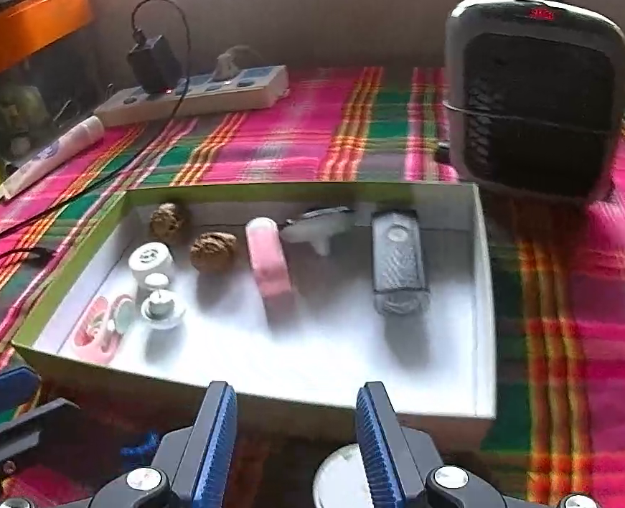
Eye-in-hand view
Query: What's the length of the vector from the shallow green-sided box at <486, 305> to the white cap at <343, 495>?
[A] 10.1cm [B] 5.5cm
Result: [A]
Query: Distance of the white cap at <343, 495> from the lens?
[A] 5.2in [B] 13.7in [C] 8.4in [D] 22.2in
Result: [A]
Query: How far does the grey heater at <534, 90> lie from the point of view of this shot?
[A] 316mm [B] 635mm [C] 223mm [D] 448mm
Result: [C]
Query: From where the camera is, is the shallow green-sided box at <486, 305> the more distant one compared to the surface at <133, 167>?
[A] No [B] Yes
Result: [A]
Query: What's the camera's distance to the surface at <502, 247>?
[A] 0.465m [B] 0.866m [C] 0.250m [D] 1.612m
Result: [C]
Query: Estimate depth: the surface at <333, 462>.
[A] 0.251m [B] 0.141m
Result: [B]
